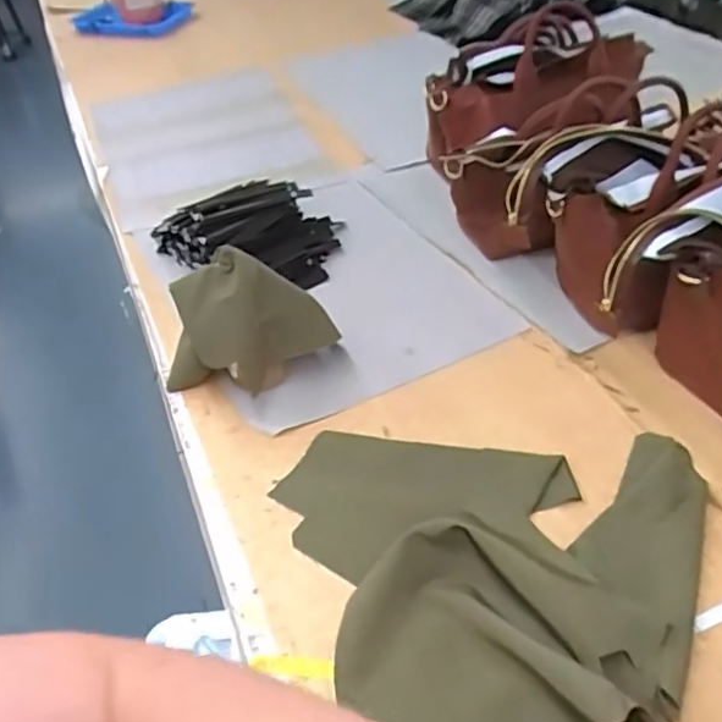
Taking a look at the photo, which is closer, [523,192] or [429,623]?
[429,623]

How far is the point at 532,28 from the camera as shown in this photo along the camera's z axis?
0.888 metres

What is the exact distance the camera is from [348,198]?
1.042 meters

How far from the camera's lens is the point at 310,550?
65.9 cm

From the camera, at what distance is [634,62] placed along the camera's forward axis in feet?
3.069

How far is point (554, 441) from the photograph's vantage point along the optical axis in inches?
28.53

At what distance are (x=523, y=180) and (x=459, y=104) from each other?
25.9 cm

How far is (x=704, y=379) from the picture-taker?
0.730 meters

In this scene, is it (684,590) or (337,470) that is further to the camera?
(337,470)

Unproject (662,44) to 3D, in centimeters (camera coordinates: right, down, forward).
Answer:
(61.1, -64.1, 143.9)

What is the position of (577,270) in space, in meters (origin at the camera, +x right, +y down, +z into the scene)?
(0.250, -0.105, 0.824)

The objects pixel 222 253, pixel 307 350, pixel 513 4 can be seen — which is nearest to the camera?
pixel 222 253

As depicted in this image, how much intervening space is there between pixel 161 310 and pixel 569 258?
0.566 meters

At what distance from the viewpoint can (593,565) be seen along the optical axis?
2.013 ft

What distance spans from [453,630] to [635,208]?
469 millimetres

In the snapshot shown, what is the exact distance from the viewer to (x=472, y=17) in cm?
148.7

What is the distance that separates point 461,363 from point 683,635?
1.198ft

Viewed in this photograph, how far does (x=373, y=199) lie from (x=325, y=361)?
329 mm

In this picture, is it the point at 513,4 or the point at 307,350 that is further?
the point at 513,4

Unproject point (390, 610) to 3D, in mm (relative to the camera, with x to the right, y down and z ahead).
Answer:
(25, 215, 614)

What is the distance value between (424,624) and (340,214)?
0.615 metres

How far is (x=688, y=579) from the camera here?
59.8 centimetres

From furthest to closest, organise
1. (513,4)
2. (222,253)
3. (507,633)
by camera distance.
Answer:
(513,4)
(222,253)
(507,633)
